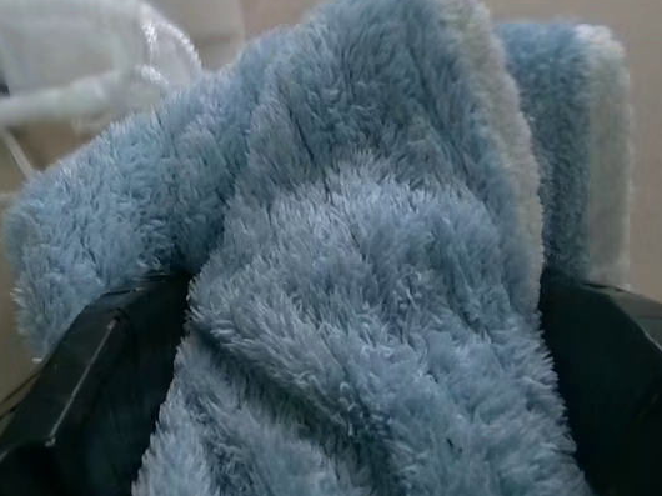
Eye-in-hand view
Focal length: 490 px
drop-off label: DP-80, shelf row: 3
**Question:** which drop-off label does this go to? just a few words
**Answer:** DP-80

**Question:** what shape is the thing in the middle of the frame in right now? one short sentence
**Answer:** It's bunched and folded into an irregular, draped shape.

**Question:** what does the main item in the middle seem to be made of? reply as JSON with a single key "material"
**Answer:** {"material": "fluffy fabric"}

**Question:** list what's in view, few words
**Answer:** blue fluffy cloth, black gripper jaws, whitish see-through item

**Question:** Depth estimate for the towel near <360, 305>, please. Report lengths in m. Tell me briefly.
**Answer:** 0.069 m or so.

